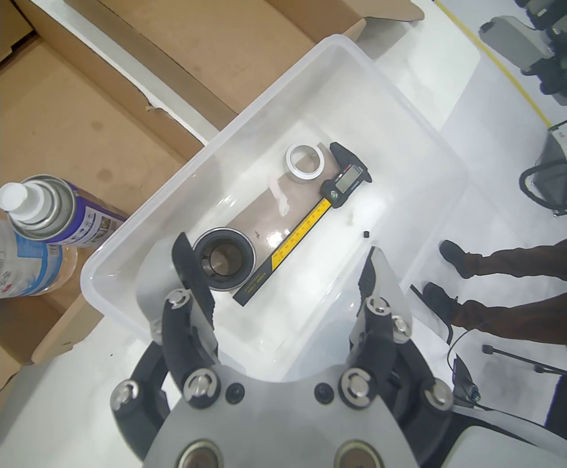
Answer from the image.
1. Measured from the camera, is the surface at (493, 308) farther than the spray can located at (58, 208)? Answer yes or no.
Yes.
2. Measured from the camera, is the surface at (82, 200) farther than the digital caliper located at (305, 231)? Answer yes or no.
No.
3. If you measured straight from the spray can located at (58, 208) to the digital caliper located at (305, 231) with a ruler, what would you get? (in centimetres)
About 21.3 centimetres.
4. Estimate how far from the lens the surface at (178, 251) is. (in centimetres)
About 11.0 centimetres.
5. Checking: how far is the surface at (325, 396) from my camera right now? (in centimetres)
About 6.0 centimetres.
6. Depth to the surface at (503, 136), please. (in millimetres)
About 1419 millimetres.
